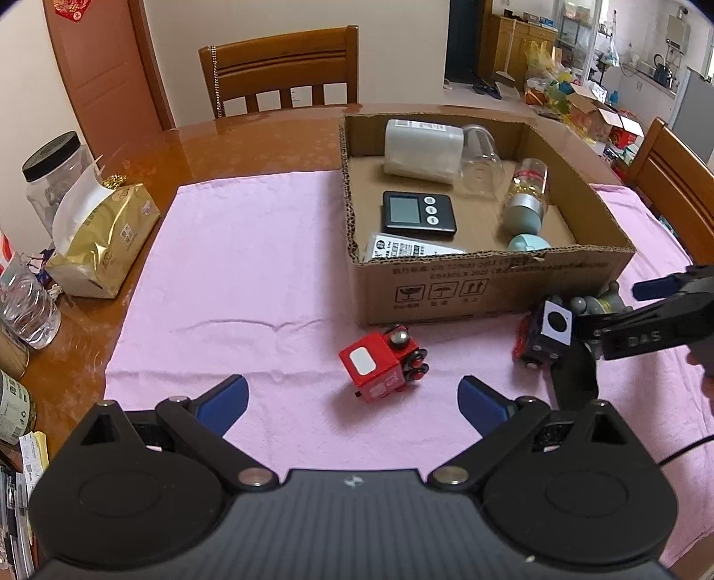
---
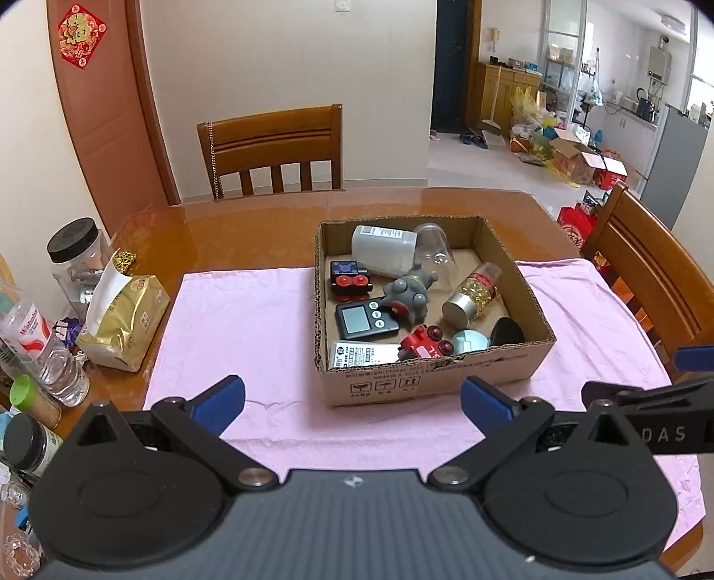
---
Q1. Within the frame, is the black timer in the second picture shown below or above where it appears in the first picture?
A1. below

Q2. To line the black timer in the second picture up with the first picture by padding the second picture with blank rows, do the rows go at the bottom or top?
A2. bottom

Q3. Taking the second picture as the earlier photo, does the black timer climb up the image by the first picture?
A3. yes

